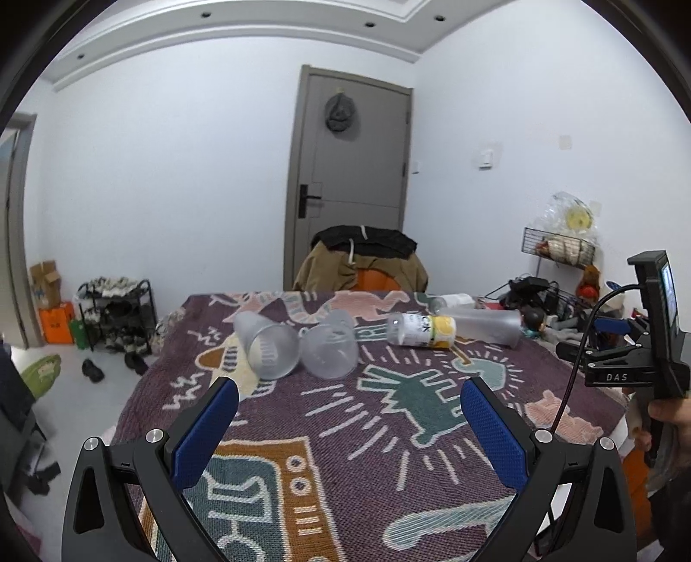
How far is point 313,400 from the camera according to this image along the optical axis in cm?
33.8

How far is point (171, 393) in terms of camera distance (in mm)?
289

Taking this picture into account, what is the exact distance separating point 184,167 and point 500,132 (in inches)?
74.30

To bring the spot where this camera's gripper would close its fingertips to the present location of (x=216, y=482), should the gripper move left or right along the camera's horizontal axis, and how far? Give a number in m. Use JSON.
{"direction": "left", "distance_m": 0.128}

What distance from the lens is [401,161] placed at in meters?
1.809

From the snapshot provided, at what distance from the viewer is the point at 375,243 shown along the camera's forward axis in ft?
4.101

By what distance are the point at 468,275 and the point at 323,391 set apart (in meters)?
1.214

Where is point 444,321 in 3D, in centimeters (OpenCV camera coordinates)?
(18.4, 4.0, 48.4)

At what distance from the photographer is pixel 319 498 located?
0.197 meters

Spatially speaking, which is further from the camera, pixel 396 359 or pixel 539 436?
pixel 396 359

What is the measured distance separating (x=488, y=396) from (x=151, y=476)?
11.6 centimetres

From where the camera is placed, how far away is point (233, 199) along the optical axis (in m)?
1.562

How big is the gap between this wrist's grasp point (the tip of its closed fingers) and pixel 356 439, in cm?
19.5

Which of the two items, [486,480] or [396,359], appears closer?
[486,480]

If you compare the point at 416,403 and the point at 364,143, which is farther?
the point at 364,143

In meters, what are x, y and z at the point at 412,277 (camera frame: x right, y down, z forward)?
(0.304, -0.108, 1.220)

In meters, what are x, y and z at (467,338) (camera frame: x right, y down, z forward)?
(0.266, 0.085, 0.549)

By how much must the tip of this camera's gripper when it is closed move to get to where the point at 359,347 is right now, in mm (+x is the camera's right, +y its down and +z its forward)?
(23, 53, 360)

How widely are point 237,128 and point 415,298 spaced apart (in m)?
1.620

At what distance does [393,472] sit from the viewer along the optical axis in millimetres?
233

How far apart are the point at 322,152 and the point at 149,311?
1669mm

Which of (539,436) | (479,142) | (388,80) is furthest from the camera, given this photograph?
(388,80)

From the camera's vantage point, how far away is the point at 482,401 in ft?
0.287

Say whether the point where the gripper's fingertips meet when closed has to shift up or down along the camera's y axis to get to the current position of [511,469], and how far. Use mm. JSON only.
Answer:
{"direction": "down", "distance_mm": 19}

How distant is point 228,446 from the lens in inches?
9.42

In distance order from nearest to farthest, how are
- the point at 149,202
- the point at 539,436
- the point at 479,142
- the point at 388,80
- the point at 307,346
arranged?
the point at 539,436 → the point at 307,346 → the point at 479,142 → the point at 149,202 → the point at 388,80

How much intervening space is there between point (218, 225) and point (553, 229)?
1.838 m
